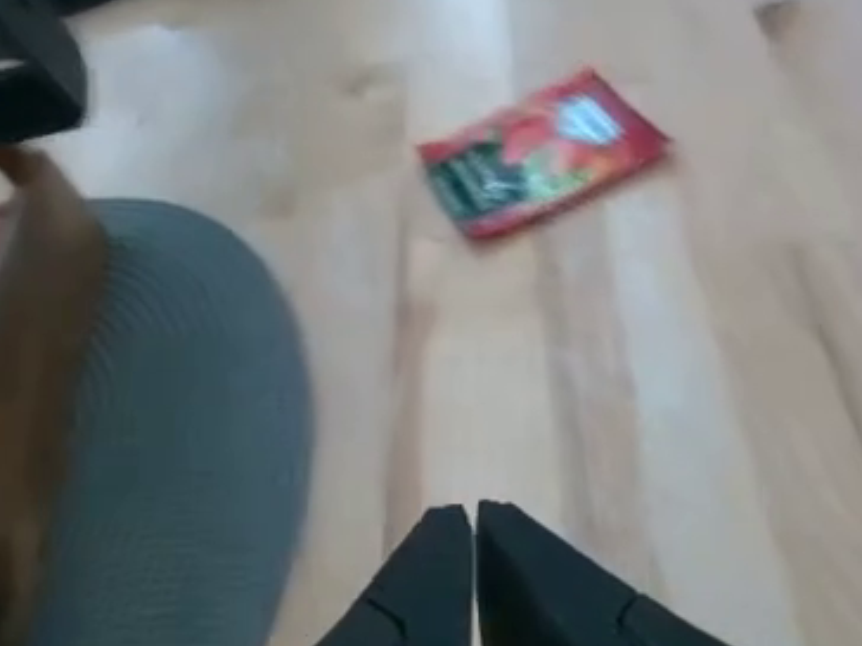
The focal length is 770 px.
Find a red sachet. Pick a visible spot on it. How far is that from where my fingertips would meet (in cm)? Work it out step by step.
Where the fingertips would meet: at (461, 522), depth ≈ 11.0 cm
Red sachet: at (538, 157), depth ≈ 27.7 cm
Ahead = object depth - fingertip depth = 27.7 - 11.0 = 16.7 cm
Right of the fingertips ≈ 4.4 cm
Down from the fingertips ≈ -10.3 cm
Distance = √(ahead² + right² + down²) = √(16.7² + 4.4² + (-10.3)²) = 20.1 cm
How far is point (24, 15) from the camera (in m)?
0.161
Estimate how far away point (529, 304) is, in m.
0.238
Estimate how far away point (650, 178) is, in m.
0.255
